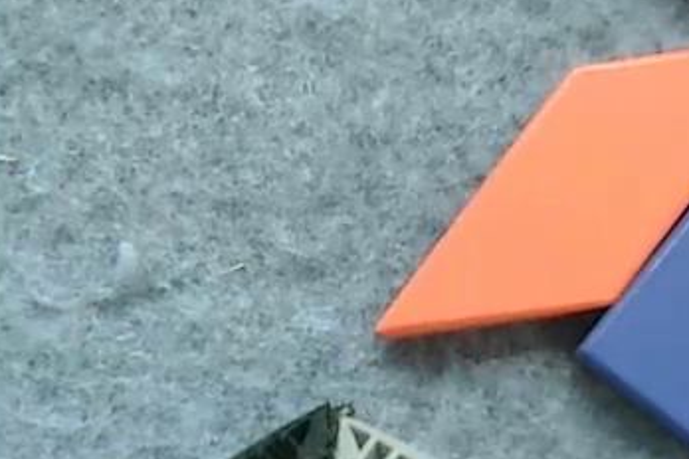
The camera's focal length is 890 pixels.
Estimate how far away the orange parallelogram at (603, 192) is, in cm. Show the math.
Real span ≈ 2.5 cm
Opposite edges: (523, 131), (663, 238)
Apparent span = √((663 − 523)² + (238 − 131)²) = 176 px
Distance from the camera = focal length × real span ÷ apparent span = 890 × 2.5 ÷ 176 = 12.6 cm
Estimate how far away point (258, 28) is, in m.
0.144
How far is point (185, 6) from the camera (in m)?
0.146
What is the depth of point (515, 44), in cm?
13.9
